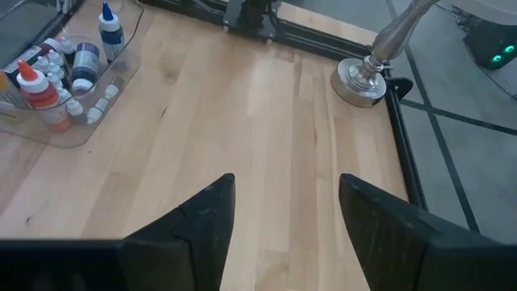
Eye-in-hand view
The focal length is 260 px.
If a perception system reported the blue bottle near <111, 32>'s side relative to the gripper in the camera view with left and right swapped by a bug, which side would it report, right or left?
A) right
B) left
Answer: A) right
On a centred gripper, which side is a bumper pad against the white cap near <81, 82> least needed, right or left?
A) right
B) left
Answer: A) right
